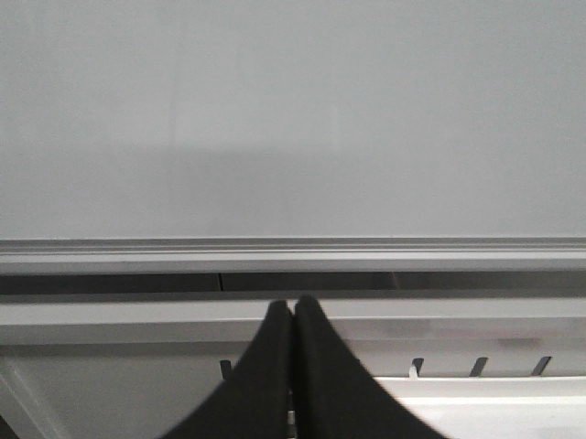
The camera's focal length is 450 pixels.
Under 61 cm from the camera, the spot at pixel (220, 327)? (yes/no) Yes
Under 10 cm from the camera, the spot at pixel (364, 424)? (yes/no) Yes
Under 14 cm from the camera, the spot at pixel (541, 91)? (yes/no) No
Under 50 cm from the camera, the spot at pixel (111, 310)? (yes/no) Yes
Under 30 cm from the camera, the spot at pixel (39, 211)? (yes/no) Yes
Under 3 cm from the camera, the spot at pixel (346, 422)? (yes/no) No
Give me the depth of the spot at pixel (239, 56). Tell me briefly. It's about 17.4 cm away.
I need the actual distance from the spot at pixel (346, 422) to the spot at pixel (111, 310), not the on-screen one. Tell me briefly. They're about 22.8 cm apart.
